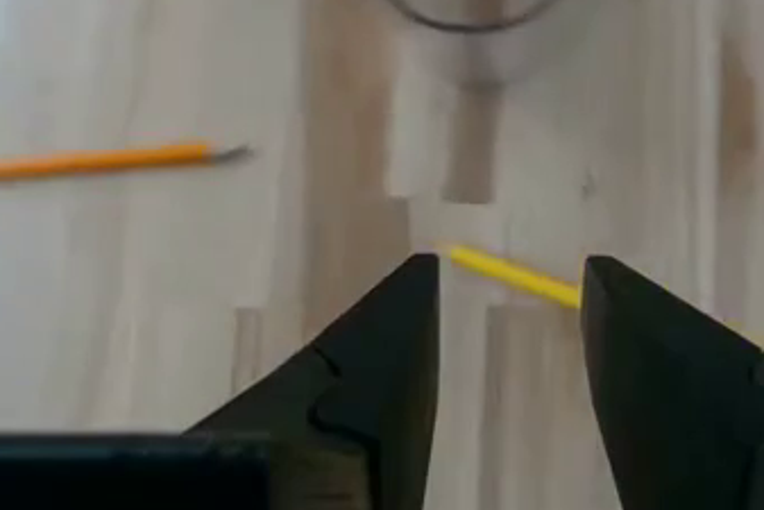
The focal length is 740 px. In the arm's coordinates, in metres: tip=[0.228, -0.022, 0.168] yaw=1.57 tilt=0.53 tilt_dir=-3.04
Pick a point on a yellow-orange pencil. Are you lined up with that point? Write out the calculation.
Yellow-orange pencil: pixel (554, 284)
Going straight down, the gripper lands at: (512, 296)
Error right in the picture ≈ 0.017 m
Error up in the picture ≈ 0.005 m
Picture right, in the arm's axes = (cos(yaw), sin(yaw)) = (cos(1.57), sin(1.57)) = (0.001, 1.000)
Picture up, in the arm's axes = (-sin(yaw), cos(yaw)) = (-1.000, 0.001)
Move = error right × picture right + error up × picture up = 0.017 × (0.001, 1.000) + 0.005 × (-1.000, 0.001) = (-0.005, 0.017) m
Target = tip + move = (0.228, -0.022) + (-0.005, 0.017) = (0.223, -0.005) m
Length of the move = √((-0.005)² + 0.017²) = 0.018 m
Lined up (within 0.02 m)? 0.018 < 0.02, so yes
